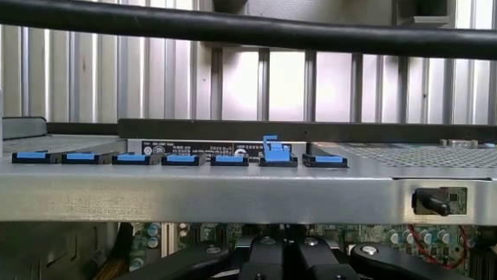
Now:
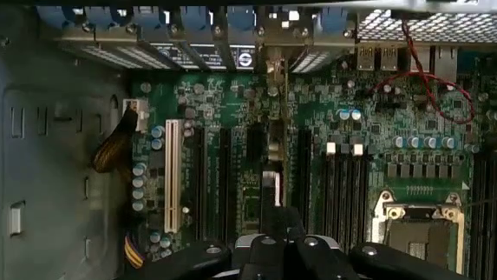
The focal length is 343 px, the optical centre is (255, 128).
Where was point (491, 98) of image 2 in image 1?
hidden
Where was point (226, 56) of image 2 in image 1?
hidden
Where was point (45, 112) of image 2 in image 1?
[38, 265]
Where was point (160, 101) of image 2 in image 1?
hidden
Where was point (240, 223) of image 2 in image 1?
out of view
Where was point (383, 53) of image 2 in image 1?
hidden
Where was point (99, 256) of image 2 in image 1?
out of view
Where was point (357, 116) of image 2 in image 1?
hidden
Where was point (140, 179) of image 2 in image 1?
hidden
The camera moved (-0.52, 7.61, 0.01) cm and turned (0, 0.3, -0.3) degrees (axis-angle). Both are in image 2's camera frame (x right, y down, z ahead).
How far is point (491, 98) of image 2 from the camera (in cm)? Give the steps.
Same point in image 1: hidden, so can't triangulate
Depth ≈ 27.4 cm
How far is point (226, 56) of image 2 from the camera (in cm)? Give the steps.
Same point in image 1: hidden, so can't triangulate
Depth ≈ 20.6 cm
